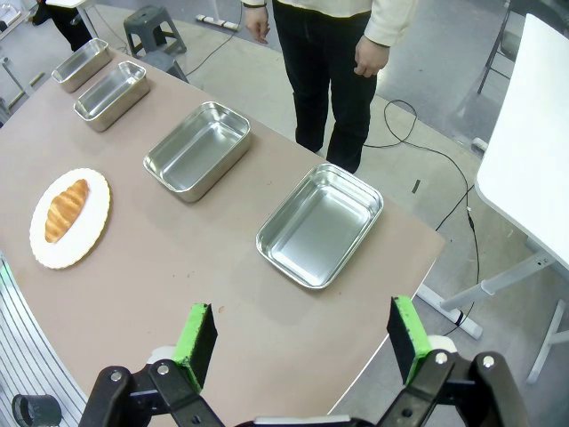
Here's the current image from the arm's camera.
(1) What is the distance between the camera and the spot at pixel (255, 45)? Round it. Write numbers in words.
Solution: eighty-four inches
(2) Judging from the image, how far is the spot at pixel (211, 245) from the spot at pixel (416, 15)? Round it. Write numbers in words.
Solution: one hundred twelve inches
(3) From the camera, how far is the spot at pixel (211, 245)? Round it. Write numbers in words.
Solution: twenty inches
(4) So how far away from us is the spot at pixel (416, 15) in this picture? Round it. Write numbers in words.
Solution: eighty-nine inches
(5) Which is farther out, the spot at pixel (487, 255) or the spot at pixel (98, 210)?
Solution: the spot at pixel (487, 255)
